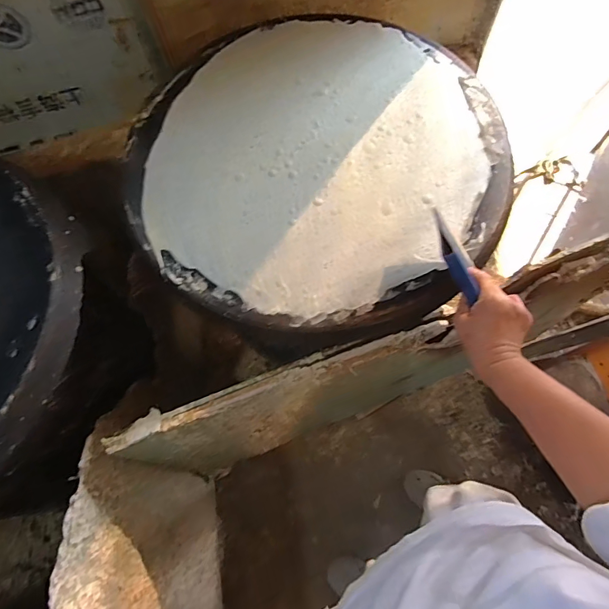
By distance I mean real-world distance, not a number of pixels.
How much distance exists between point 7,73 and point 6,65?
19 mm

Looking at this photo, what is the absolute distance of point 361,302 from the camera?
0.56 metres

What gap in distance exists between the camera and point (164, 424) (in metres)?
0.62

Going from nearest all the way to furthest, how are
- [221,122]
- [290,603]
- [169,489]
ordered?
[221,122]
[169,489]
[290,603]

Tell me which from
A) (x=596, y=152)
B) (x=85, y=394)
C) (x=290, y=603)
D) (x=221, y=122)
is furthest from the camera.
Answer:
(x=596, y=152)

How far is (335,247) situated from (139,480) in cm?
56.0

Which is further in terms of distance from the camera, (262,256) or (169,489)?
(169,489)

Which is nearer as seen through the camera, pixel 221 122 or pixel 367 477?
pixel 221 122

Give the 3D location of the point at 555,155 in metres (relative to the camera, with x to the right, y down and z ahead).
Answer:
(0.938, -0.558, 1.467)

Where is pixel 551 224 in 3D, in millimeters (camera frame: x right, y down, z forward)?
(844, -276, 1364)

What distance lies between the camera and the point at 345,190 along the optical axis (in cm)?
61.2

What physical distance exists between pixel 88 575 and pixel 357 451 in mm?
751

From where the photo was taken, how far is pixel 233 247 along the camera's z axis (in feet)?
1.96

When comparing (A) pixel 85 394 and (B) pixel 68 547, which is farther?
(A) pixel 85 394

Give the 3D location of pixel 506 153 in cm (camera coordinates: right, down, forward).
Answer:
(31.8, -24.0, 62.2)

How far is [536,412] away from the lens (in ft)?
1.35

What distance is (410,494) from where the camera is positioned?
1138mm

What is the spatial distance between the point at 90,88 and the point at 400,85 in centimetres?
67.5

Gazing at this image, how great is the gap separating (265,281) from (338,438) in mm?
784

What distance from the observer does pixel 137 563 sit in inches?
28.36

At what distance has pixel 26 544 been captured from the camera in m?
1.11

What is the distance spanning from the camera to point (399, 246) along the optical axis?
58.4 centimetres

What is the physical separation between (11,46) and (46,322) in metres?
0.58
